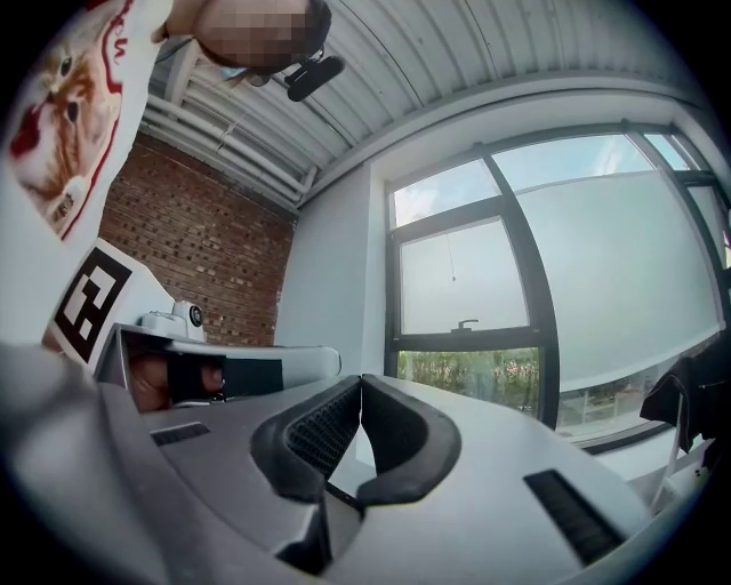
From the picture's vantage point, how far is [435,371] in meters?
0.993

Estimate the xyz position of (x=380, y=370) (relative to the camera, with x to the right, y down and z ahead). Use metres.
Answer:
(0.108, 0.536, 1.039)

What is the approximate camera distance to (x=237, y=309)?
1.319 m

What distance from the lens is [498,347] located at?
764mm

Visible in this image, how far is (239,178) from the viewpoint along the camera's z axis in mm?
1387

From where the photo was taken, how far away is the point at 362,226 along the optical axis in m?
1.223

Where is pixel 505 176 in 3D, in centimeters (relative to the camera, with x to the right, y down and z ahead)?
(112.3, -88.2, 99.9)

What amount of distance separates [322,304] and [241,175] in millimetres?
1574

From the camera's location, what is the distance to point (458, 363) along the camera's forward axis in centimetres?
92.6

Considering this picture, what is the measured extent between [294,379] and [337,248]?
1.305 meters

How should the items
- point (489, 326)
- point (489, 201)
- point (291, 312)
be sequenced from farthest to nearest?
point (291, 312) > point (489, 201) > point (489, 326)

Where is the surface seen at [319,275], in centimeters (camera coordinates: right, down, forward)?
(-36.3, -9.2, 136.4)

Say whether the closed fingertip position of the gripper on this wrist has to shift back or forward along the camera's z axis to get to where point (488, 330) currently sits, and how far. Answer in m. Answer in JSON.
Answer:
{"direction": "forward", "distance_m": 0.712}

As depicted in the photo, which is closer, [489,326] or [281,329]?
[489,326]

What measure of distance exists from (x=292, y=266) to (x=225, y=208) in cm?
89.8

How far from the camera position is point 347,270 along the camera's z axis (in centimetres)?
117.7

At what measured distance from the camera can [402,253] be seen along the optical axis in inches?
53.49

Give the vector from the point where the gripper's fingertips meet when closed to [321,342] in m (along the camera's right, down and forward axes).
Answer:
(-0.285, 0.323, 1.024)

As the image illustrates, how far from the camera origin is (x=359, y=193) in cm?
138.9

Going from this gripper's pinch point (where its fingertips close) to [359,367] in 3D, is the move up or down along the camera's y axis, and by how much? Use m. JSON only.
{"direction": "down", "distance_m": 0.389}

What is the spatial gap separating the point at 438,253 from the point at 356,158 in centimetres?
123.0

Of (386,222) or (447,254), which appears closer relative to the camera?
(447,254)

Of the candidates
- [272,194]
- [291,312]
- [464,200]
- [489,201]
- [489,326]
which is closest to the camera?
[489,326]

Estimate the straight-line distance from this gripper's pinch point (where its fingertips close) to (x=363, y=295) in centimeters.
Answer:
92.2

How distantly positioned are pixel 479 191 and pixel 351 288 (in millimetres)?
1249

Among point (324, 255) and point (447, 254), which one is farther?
point (324, 255)

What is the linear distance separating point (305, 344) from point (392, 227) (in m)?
1.185
